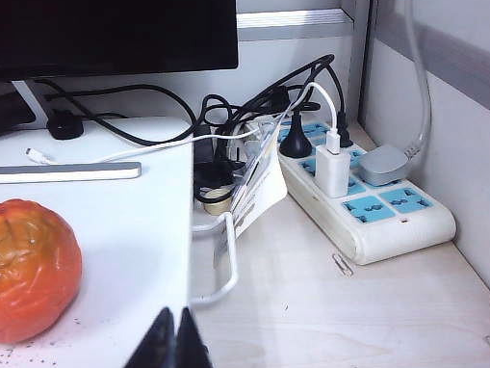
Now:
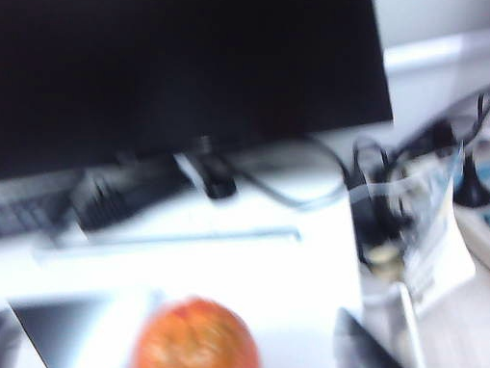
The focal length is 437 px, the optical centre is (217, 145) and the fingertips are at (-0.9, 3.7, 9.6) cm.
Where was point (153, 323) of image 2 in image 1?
out of view
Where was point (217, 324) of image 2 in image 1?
[37, 219]
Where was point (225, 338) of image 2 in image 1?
[45, 232]
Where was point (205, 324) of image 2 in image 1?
[24, 219]
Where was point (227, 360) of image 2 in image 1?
[45, 253]
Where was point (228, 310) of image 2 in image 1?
[52, 212]
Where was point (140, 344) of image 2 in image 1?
out of view
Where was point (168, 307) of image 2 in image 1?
out of view
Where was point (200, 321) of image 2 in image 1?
[18, 216]
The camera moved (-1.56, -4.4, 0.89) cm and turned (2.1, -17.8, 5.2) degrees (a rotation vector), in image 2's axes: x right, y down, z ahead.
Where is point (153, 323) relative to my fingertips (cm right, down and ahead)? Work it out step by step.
In image 1: out of view, so can't triangulate
Estimated depth ~ 25.2 cm
Right of the camera = (x - centre x) * depth / focal length = (153 - 217) * 25.2 / 437 = -3.7 cm
Down from the camera = (y - centre y) * depth / focal length = (323 - 145) * 25.2 / 437 = 10.3 cm
From the fingertips = (right, down, depth) - fingertips = (-3.7, 10.3, 25.2) - (-0.9, 3.7, 9.6) = (-2.8, 6.6, 15.6) cm
Would closing now pinch that exact spot? no
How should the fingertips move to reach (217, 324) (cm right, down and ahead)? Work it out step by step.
In image 1: (37, 219)
Lens distortion: small
With the camera's turn undone = (37, 219) rotated by (-2.1, 17.8, -5.2) degrees = (189, 239)
Parallax in y = 239 - 324 = -85 px
Pixels from centre = 239 - 145 = 94 px
Depth = (focal length * move down - pixels from centre * move ahead) / parallax = (437 * (-4.4) - 94 * 0.89) / (-85) = (-1922.8 - 83.66) / (-85) = -2006.46 / (-85) = 23.6 cm
Right of the camera = (x - centre x) * depth / focal length = (217 - 217) * 23.6 / 437 = 0.0 cm
Down from the camera = (y - centre y) * depth / focal length = (324 - 145) * 23.6 / 437 = 9.7 cm
From the fingertips = (right, down, depth) - fingertips = (0.0, 9.7, 23.6) - (-0.9, 3.7, 9.6) = (0.9, 6.0, 14.0) cm
Would closing now pinch that exact spot? no
